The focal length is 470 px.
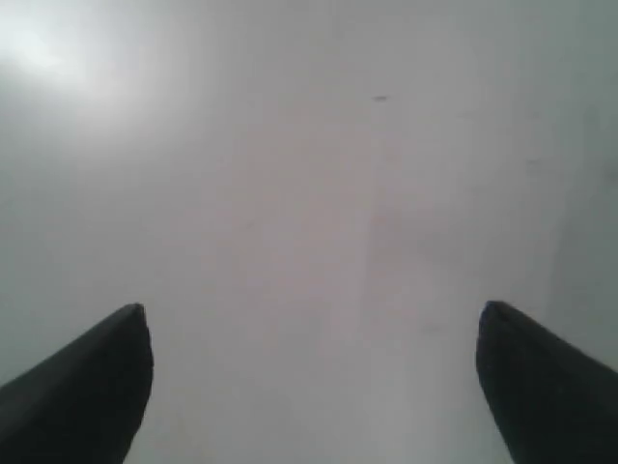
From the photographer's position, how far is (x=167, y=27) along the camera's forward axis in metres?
0.258

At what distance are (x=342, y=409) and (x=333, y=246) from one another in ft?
0.230

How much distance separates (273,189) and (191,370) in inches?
4.39

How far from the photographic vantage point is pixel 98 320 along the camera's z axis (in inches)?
11.83

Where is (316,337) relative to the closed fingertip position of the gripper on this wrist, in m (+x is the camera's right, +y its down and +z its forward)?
(0.002, 0.025, 0.093)

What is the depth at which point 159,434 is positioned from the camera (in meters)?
0.274

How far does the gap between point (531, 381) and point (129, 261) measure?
239 mm

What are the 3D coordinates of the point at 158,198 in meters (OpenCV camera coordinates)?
(-0.083, -0.007, 0.267)

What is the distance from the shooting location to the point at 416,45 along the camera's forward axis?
7.14 inches

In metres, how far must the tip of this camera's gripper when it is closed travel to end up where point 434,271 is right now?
0.078

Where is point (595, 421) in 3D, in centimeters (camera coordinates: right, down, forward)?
(4.4, 3.2, 7.3)

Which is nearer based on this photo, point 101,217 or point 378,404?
point 378,404

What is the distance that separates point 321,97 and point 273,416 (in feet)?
0.493

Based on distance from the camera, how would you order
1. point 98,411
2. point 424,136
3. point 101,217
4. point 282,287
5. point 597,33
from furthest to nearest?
point 101,217
point 282,287
point 424,136
point 597,33
point 98,411

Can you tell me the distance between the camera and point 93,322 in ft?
0.996

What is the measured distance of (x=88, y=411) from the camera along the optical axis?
0.293ft

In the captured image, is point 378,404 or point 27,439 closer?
point 27,439

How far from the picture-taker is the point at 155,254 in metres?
0.269

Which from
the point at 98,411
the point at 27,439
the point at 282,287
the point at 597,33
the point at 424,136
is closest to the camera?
the point at 27,439

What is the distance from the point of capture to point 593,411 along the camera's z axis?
0.243 feet

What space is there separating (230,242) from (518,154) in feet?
0.455

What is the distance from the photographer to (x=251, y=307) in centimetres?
23.3

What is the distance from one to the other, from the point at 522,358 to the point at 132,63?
256mm

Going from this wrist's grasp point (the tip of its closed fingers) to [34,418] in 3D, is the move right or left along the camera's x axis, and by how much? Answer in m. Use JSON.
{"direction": "left", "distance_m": 0.043}

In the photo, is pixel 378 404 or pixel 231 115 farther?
pixel 231 115

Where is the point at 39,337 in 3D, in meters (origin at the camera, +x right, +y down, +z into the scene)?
(-0.190, 0.090, 0.341)

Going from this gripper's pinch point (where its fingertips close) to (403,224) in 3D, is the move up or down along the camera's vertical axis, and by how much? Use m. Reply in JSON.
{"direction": "up", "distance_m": 0.026}
